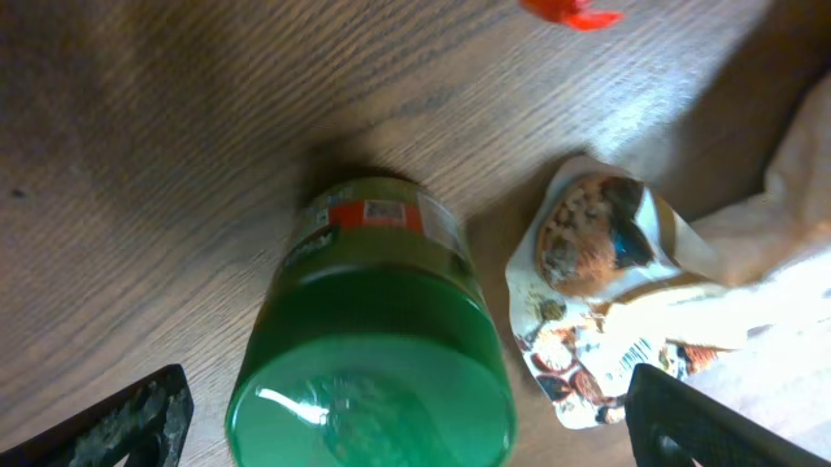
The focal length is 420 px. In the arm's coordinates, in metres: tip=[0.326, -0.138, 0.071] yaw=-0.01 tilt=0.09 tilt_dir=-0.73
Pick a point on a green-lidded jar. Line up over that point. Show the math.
Green-lidded jar: pixel (373, 388)
Where the gripper would land: (410, 386)
Gap right in the image: about -0.008 m
Gap up in the image: about 0.007 m
Image right, in the arm's axes = (cos(yaw), sin(yaw)) = (cos(-0.01), sin(-0.01)) = (1.000, -0.010)
Image up, in the arm's axes = (-sin(yaw), cos(yaw)) = (0.010, 1.000)
Move = gap right * image right + gap up * image up = -0.008 * (1.000, -0.010) + 0.007 * (0.010, 1.000) = (-0.008, 0.007) m
Goal = tip + move = (0.326, -0.138) + (-0.008, 0.007) = (0.318, -0.131) m
Distance to move = sqrt((-0.008)^2 + 0.007^2) = 0.011 m
Lined up to begin with (within 0.02 m)? 0.011 < 0.02, so yes
